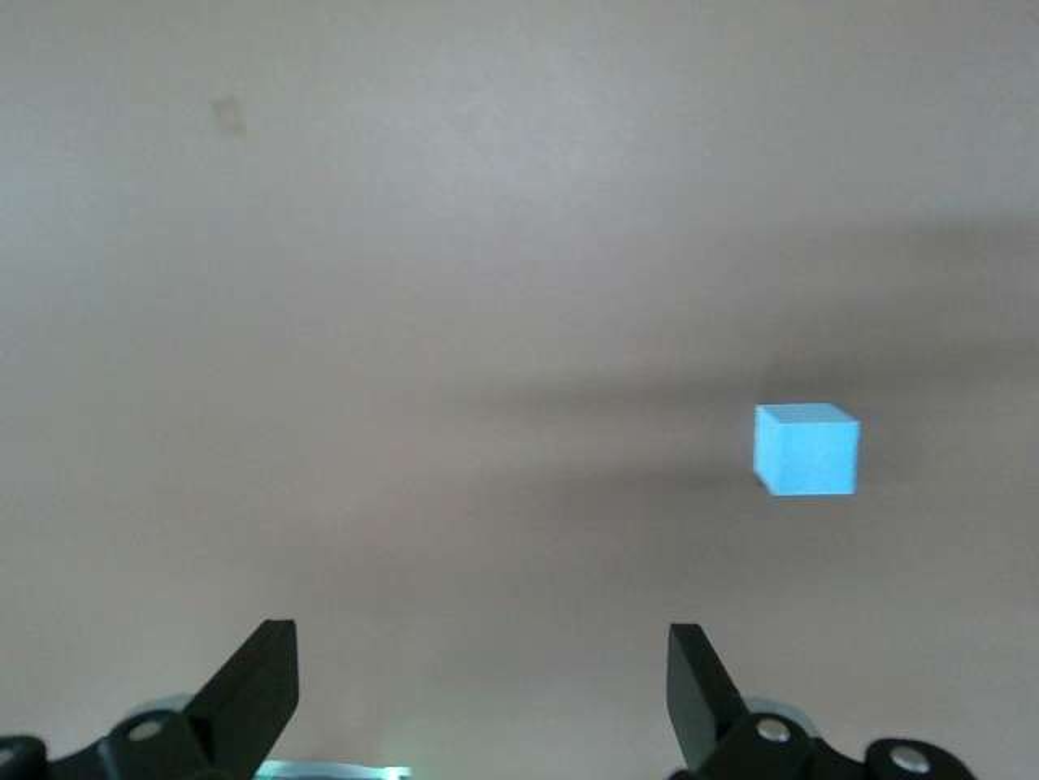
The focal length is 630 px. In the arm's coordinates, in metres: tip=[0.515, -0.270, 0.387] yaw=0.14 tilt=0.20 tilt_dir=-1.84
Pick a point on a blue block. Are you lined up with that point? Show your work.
Blue block: at (806, 442)
Going straight down, the gripper lands at: (547, 348)
Gap right in the image ≈ 0.204 m
Gap up in the image ≈ -0.065 m
Image right, in the arm's axes = (cos(yaw), sin(yaw)) = (cos(0.14), sin(0.14)) = (0.990, 0.140)
Image up, in the arm's axes = (-sin(yaw), cos(yaw)) = (-0.140, 0.990)
Move = gap right × image right + gap up × image up = 0.204 × (0.990, 0.140) + (-0.065) × (-0.140, 0.990) = (0.211, -0.036) m
Goal = tip + move = (0.515, -0.270) + (0.211, -0.036) = (0.726, -0.306) m
Distance to move = √(0.211² + (-0.036)²) = 0.214 m
Lined up (within 0.02 m)? 0.214 ≥ 0.02, so no
